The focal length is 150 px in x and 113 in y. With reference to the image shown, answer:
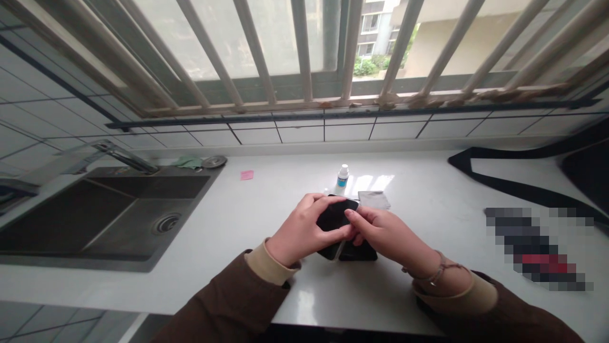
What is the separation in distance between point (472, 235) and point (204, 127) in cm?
81.0

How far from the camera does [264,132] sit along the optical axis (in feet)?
1.659

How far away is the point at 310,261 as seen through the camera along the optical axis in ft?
0.971

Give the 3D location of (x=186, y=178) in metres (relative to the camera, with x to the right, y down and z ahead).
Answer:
(-0.458, 0.030, 0.569)

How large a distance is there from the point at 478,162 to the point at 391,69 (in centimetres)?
40.9

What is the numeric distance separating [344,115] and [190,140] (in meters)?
0.541

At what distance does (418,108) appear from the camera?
40.7 cm

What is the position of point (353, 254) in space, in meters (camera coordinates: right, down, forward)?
(0.085, 0.207, 0.289)

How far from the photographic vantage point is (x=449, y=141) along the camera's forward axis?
495mm

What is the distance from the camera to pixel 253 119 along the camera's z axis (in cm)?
46.0

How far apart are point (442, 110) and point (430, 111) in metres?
0.032

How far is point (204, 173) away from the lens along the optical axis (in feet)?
1.764

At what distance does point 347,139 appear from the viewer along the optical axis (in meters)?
0.514

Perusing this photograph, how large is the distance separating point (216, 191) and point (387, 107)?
2.361 feet

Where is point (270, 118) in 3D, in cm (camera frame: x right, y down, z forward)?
(-11.4, -21.4, 45.5)

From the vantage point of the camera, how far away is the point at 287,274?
0.752 ft

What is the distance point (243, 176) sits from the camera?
0.505 metres
